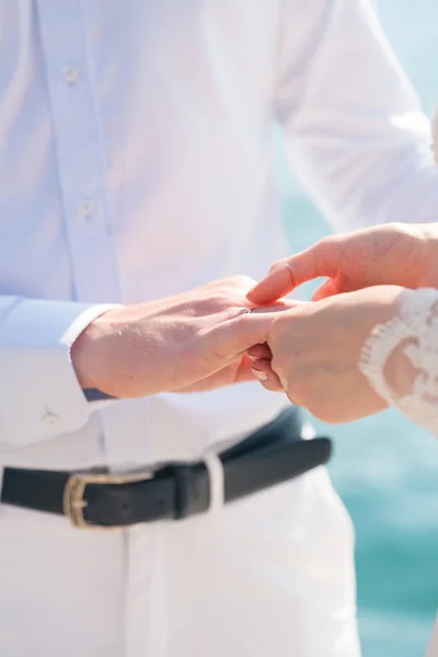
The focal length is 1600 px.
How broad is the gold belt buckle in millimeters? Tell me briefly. It measures about 37 millimeters.
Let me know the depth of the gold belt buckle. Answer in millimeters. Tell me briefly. Close to 929 millimeters.
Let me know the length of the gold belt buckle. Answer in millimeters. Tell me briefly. I'd say 55 millimeters.
